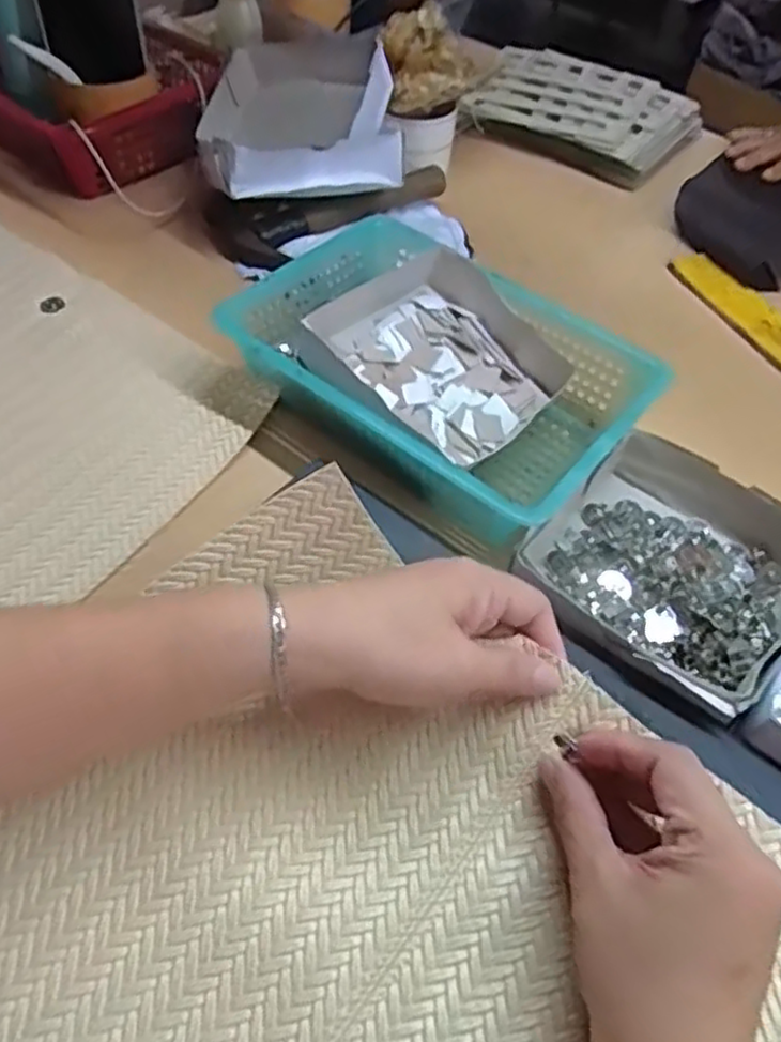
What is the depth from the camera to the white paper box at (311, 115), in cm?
61.3
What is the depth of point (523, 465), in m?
0.468
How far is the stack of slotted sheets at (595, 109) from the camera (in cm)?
76.7
